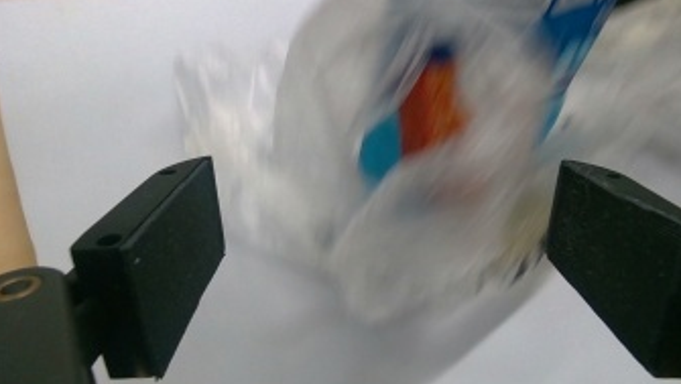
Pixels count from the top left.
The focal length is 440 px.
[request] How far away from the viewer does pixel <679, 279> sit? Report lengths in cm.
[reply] about 7.0 centimetres
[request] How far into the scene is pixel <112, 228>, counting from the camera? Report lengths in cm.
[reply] about 7.8 centimetres
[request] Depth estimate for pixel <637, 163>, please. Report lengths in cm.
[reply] about 31.8 centimetres
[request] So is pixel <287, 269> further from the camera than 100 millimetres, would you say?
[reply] yes
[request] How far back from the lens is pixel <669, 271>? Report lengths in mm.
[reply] about 72 millimetres
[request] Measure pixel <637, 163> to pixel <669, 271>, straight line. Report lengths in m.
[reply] about 0.297 metres
